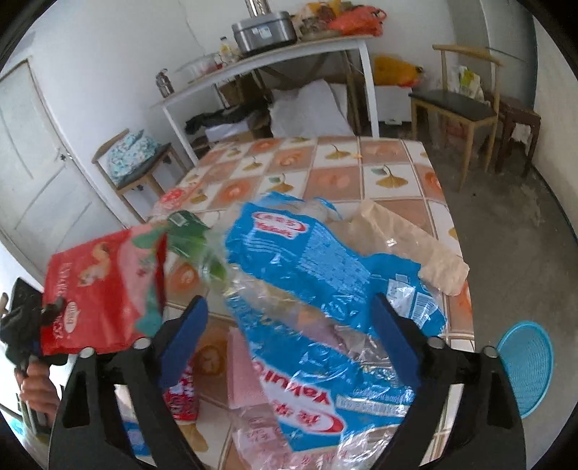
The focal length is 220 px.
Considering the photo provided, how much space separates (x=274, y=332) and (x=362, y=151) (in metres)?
0.40

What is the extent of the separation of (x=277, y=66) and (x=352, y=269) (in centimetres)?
211.5

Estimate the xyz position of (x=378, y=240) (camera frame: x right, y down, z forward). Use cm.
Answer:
(10.1, 0.2, 23.1)

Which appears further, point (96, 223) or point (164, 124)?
point (164, 124)

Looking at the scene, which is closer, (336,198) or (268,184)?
(336,198)

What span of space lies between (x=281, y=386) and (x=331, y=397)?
1.24 inches

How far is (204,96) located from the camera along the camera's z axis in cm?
168.1

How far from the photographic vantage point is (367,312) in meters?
0.15

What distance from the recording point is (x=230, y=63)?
112.9cm

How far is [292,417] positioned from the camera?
10.0 cm

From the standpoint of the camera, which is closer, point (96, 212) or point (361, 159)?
point (361, 159)

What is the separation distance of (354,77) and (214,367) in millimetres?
1915

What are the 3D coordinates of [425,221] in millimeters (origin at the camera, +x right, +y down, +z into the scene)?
(188, -23, 259)

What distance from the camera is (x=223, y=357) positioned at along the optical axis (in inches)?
8.53

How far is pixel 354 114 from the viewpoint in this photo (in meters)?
1.36

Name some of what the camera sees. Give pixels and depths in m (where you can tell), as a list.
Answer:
- counter (393, 173): 0.341 m
- blue Yakult wrapper (325, 289): 0.147 m
- red snack bag (97, 289)

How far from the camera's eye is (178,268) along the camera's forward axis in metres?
0.34

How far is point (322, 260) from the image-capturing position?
15.5cm
